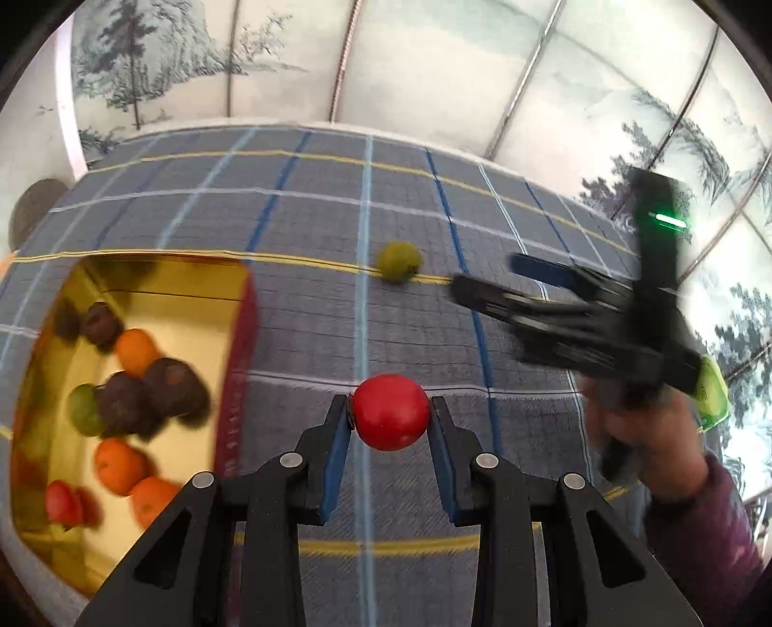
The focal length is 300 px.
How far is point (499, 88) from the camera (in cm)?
58.7
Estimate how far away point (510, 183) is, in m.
0.47
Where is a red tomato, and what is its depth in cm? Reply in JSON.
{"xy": [390, 405], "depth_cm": 9.9}
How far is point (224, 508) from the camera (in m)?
0.06
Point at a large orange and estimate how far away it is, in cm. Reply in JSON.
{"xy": [138, 351], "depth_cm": 14.0}
